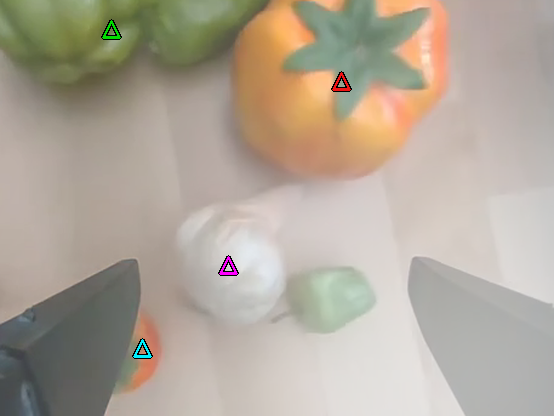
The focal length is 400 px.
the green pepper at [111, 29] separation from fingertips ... 0.110 metres
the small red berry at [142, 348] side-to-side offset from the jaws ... Left: 0.047 metres
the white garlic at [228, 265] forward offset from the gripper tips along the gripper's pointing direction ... 0.025 metres
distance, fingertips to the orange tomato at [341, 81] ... 0.066 metres
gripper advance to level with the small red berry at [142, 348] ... 0.026 metres
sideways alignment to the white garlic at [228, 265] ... Left: 0.014 metres
